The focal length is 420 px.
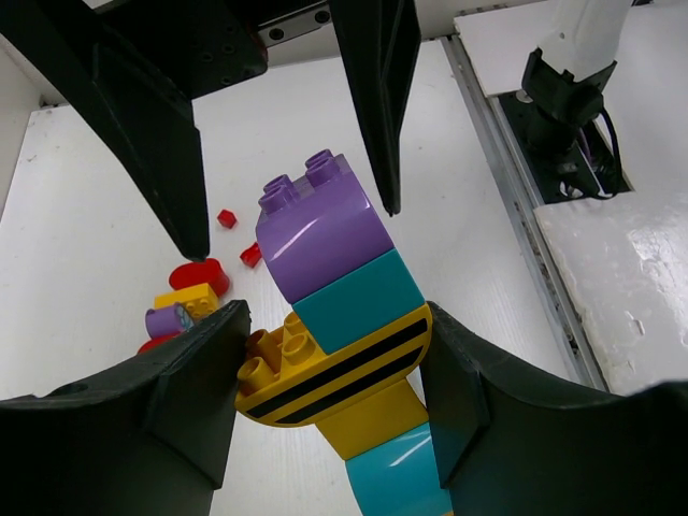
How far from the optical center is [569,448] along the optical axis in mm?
51

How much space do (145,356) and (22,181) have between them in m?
0.711

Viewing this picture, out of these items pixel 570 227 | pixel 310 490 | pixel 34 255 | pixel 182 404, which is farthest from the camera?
pixel 34 255

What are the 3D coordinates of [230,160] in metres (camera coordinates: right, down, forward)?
(-0.171, -0.152, 0.616)

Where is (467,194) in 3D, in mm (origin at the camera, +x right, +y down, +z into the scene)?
(159, -93, 556)

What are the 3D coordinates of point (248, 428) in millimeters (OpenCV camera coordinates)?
(-104, 174, 444)

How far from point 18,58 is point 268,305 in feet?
2.006

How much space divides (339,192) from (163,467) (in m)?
0.074

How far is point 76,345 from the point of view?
502mm

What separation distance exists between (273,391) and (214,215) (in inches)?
19.35

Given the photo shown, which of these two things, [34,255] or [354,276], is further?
[34,255]

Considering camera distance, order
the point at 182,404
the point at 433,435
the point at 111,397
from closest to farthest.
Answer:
1. the point at 111,397
2. the point at 182,404
3. the point at 433,435

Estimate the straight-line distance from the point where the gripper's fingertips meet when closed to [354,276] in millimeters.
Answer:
42

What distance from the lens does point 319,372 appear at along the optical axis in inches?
4.70

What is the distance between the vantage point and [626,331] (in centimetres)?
45.5

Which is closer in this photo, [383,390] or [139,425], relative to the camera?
[139,425]

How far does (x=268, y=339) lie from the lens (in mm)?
134

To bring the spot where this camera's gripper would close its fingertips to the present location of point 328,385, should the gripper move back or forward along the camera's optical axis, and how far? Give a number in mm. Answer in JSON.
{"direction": "back", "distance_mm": 28}

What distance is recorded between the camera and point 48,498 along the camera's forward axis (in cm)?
5.6

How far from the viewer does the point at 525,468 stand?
6.1cm

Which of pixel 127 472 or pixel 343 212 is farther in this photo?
pixel 343 212

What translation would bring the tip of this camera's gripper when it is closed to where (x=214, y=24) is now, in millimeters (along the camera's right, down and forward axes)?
(-43, -105, 4)

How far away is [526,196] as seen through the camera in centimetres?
54.6

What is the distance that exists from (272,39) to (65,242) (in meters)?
0.539

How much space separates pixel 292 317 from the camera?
139 mm

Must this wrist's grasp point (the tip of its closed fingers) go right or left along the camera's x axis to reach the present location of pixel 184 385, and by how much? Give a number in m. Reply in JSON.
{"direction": "left", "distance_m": 0.030}

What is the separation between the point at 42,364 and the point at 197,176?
470mm
